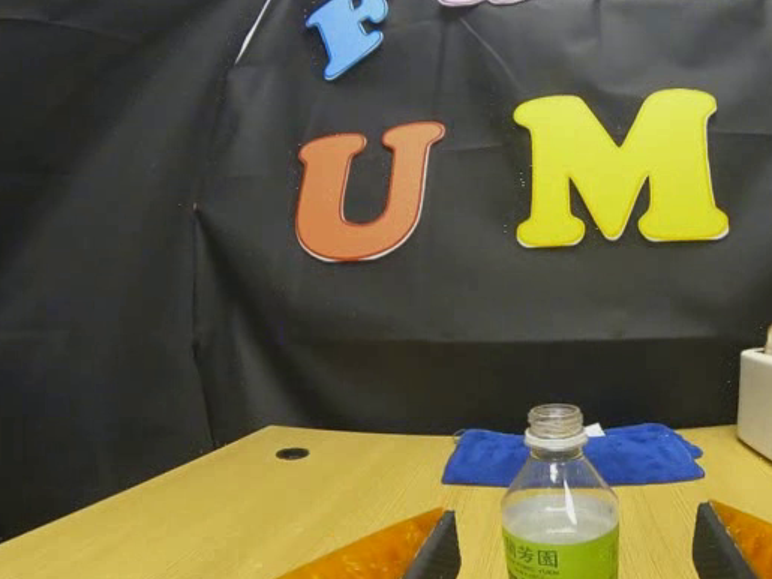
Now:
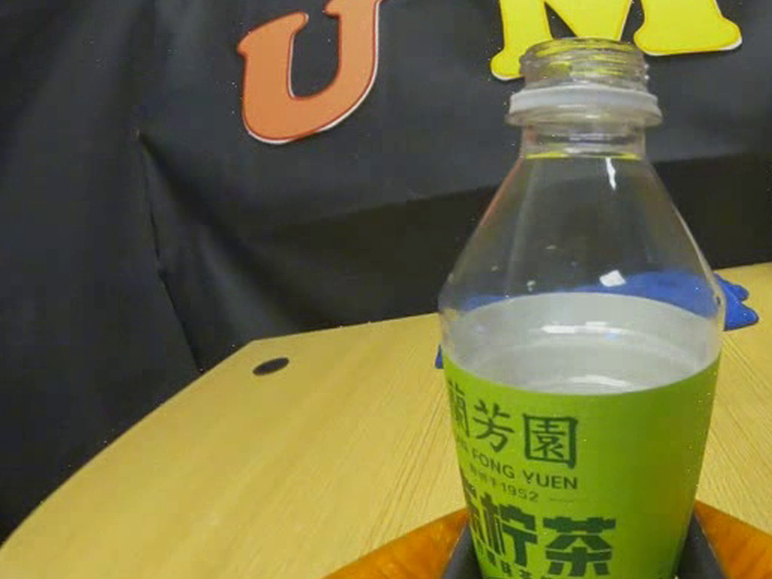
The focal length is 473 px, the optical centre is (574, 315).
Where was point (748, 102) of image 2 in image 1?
[726, 289]
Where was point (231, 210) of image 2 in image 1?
[271, 308]
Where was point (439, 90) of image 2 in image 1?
[471, 246]
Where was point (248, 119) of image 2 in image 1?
[300, 229]
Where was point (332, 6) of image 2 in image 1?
[389, 137]
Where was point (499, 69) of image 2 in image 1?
[524, 237]
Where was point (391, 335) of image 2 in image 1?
[403, 448]
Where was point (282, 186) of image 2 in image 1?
[322, 300]
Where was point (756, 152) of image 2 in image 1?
[726, 334]
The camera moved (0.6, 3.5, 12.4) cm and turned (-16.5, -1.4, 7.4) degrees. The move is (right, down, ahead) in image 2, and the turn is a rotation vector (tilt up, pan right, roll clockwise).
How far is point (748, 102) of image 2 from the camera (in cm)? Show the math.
In image 1: (726, 289)
Lens distortion: too large to triangulate
Depth ~ 53.4 cm
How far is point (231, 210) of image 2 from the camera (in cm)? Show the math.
In image 1: (271, 308)
Lens distortion: too large to triangulate
Depth ~ 58.5 cm
